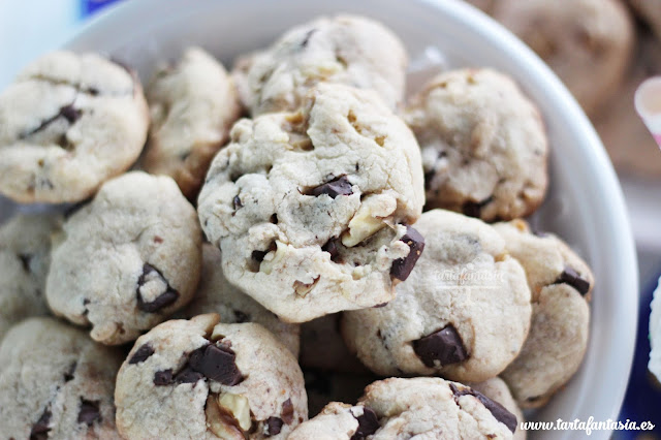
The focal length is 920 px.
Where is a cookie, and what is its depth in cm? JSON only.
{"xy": [317, 203], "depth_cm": 21.1}
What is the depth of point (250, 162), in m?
0.223
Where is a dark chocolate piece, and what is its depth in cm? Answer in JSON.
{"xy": [440, 347], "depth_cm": 22.3}
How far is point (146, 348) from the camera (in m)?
0.217
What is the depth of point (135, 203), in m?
0.236
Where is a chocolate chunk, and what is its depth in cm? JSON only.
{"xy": [489, 406], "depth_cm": 21.7}
